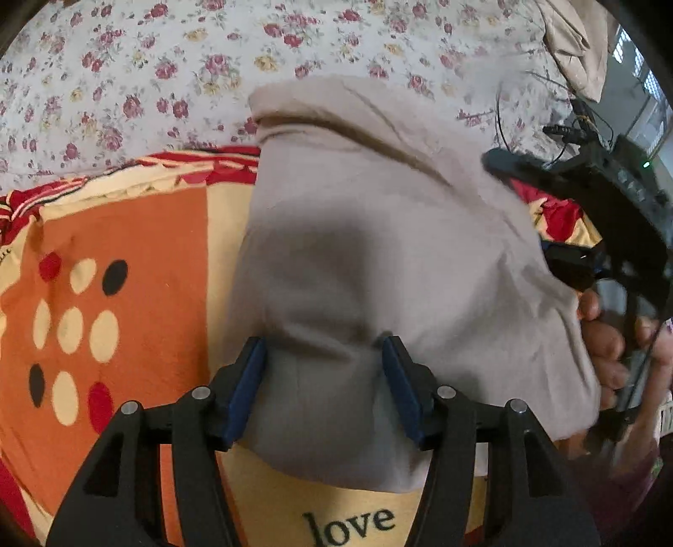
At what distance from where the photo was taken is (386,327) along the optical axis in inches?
4.74

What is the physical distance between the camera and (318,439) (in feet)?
0.306

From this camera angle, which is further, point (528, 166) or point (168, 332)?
point (168, 332)

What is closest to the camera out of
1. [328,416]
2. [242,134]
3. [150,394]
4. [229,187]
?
[328,416]

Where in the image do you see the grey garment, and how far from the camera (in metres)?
(379,236), 0.135 metres

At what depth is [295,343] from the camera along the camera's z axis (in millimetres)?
111

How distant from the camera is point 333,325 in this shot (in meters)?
0.116

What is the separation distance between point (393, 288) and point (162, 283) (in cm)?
15.8

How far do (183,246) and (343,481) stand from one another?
7.66 inches

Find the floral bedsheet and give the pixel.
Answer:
[168, 63]

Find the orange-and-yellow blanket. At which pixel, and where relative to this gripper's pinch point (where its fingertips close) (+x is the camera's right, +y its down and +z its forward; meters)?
(139, 261), offset (-0.148, -0.046, 0.038)

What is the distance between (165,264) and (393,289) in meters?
0.166

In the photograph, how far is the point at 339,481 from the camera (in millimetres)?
87

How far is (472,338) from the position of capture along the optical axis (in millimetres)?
129

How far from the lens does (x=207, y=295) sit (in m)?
0.167

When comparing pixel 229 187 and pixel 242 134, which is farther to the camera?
pixel 242 134

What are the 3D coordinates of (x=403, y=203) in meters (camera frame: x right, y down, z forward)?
(0.048, -0.044, 0.148)

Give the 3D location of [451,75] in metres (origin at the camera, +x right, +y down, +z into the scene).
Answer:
(0.195, -0.309, 0.273)

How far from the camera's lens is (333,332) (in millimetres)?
115
